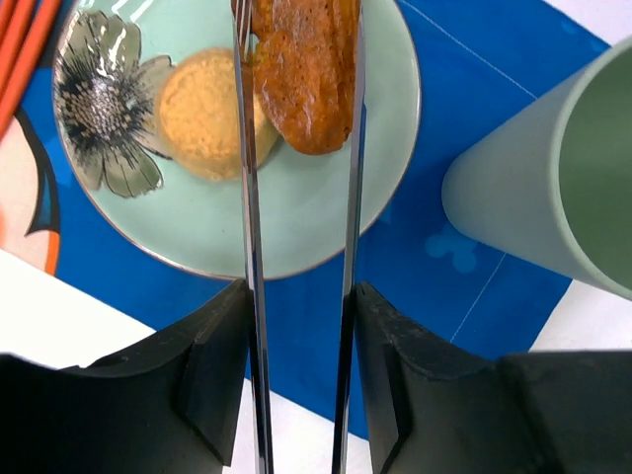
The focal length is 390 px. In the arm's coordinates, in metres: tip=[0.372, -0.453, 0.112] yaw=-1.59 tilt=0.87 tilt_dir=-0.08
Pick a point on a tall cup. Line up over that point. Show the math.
Tall cup: at (540, 192)
Going straight down, the gripper lands at: (300, 269)
Error right in the picture: about 0.074 m
Error up in the picture: about 0.032 m
Picture right, in the arm's axes = (cos(yaw), sin(yaw)) = (cos(-1.59), sin(-1.59)) = (-0.019, -1.000)
Picture up, in the arm's axes = (-sin(yaw), cos(yaw)) = (1.000, -0.019)
Move = error right * picture right + error up * picture up = 0.074 * (-0.019, -1.000) + 0.032 * (1.000, -0.019) = (0.031, -0.075) m
Goal = tip + move = (0.372, -0.453) + (0.031, -0.075) = (0.403, -0.528) m
Length of the move = sqrt(0.031^2 + (-0.075)^2) = 0.081 m
Lined up to begin with (within 0.02 m)? 0.081 >= 0.02, so no
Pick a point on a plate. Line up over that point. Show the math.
Plate: at (119, 48)
Going straight down, the gripper lands at: (300, 269)
Error right in the picture: about -0.098 m
Error up in the picture: about 0.124 m
Picture right, in the arm's axes = (cos(yaw), sin(yaw)) = (cos(-1.59), sin(-1.59)) = (-0.019, -1.000)
Picture up, in the arm's axes = (-sin(yaw), cos(yaw)) = (1.000, -0.019)
Move = error right * picture right + error up * picture up = -0.098 * (-0.019, -1.000) + 0.124 * (1.000, -0.019) = (0.126, 0.096) m
Goal = tip + move = (0.372, -0.453) + (0.126, 0.096) = (0.498, -0.357) m
Length of the move = sqrt(0.126^2 + 0.096^2) = 0.158 m
Lined up to begin with (within 0.02 m)? 0.158 >= 0.02, so no
